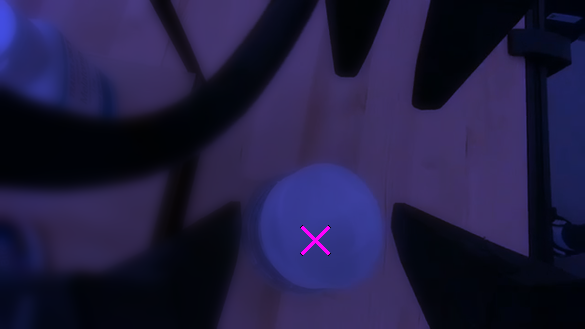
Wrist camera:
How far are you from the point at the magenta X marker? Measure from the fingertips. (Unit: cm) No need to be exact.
1
